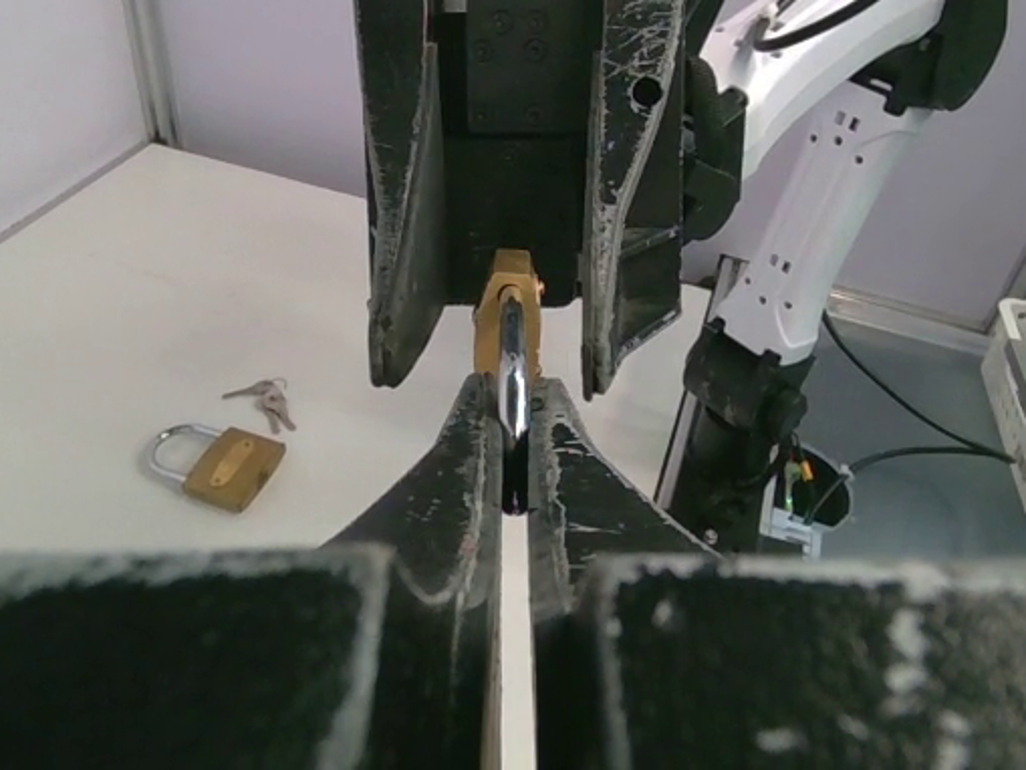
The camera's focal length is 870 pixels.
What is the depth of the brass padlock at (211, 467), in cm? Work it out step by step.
Physical span ≈ 5.8 cm
Edge pixels: (200, 501), (223, 432)
Span in the image = √((223 - 200)² + (501 - 432)²) = 73 px
Distance = focal length × physical span / span in the image = 870 × 5.8 / 73 = 69.1 cm
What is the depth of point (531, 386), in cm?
13.6
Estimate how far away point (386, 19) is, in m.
0.226
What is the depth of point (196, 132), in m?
1.111
